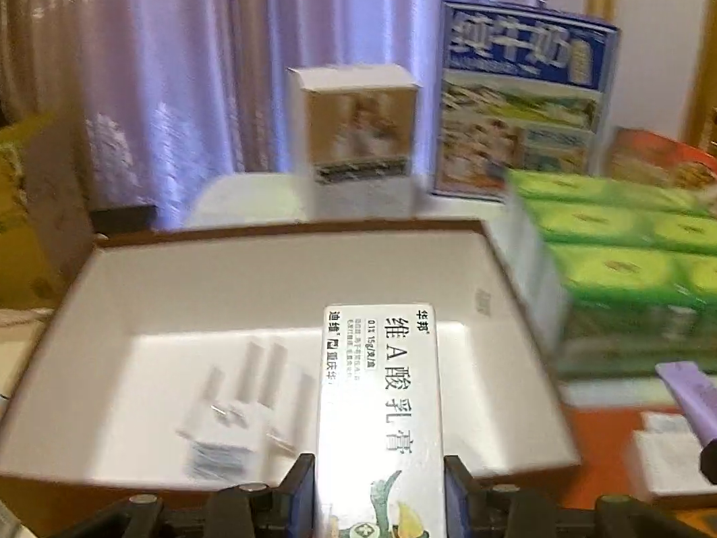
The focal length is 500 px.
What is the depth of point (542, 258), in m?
0.44
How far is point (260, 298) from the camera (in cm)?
44.7
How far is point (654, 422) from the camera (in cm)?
40.4
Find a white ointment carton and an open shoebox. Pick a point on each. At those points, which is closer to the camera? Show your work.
White ointment carton: pixel (379, 447), depth ~ 14.5 cm
Open shoebox: pixel (288, 238), depth ~ 40.8 cm
Depths: 14.5 < 40.8
Answer: white ointment carton
